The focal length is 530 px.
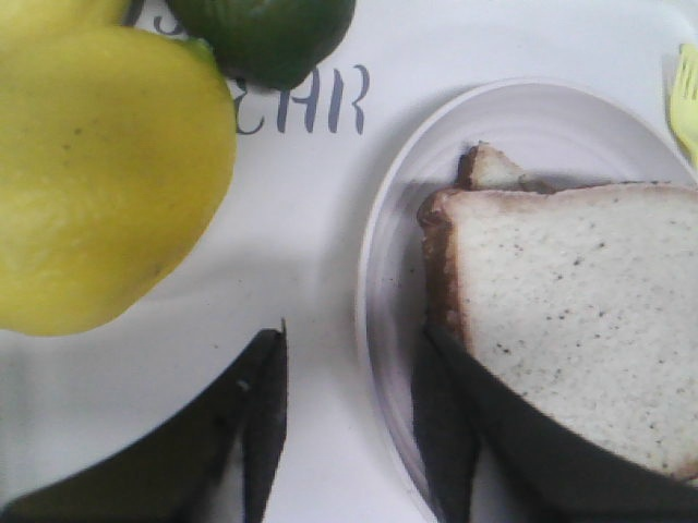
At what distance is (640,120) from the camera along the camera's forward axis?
0.266m

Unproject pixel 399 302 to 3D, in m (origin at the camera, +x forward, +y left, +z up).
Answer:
(0.212, -0.020, -0.026)

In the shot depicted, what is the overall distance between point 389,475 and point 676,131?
24.1 cm

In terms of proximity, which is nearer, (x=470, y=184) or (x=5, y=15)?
(x=5, y=15)

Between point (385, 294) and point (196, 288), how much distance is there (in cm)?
7.2

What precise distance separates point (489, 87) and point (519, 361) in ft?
0.396

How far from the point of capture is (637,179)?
277 mm

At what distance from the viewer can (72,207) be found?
119mm

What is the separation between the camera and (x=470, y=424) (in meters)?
0.081

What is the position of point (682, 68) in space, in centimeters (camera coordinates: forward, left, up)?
(31.3, -19.3, 9.9)

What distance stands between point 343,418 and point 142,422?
0.067 meters

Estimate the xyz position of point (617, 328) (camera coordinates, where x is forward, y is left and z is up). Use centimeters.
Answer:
(18.7, -9.3, -3.2)

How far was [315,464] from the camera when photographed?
185mm

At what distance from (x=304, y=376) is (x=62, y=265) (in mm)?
94

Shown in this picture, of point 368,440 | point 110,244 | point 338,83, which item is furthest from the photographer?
point 338,83

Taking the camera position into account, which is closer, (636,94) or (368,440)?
(368,440)

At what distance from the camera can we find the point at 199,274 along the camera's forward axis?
18.2cm

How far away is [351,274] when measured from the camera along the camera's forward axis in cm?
20.5

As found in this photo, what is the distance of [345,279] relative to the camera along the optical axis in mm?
204

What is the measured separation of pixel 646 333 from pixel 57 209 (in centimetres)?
18.8

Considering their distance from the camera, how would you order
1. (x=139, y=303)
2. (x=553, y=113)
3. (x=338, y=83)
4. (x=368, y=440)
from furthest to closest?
(x=553, y=113) → (x=338, y=83) → (x=368, y=440) → (x=139, y=303)

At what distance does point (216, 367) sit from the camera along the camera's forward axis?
0.585ft
